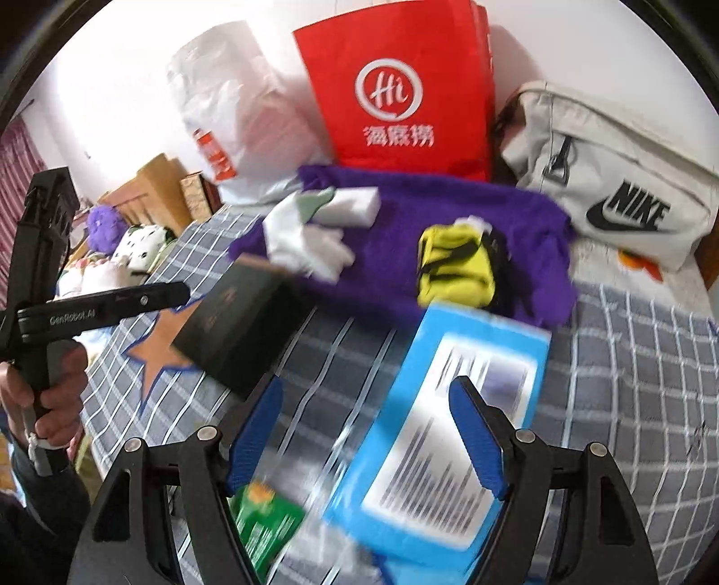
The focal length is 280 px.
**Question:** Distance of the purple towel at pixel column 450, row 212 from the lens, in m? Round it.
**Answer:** Roughly 0.32 m

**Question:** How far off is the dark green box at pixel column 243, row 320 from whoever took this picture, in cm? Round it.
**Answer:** Roughly 21 cm

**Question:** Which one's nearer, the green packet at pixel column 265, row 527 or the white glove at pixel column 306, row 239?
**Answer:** The green packet

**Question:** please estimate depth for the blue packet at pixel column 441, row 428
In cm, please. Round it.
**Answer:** Roughly 14 cm

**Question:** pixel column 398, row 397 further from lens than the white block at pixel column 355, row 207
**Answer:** No

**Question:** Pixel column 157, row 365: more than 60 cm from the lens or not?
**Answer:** No

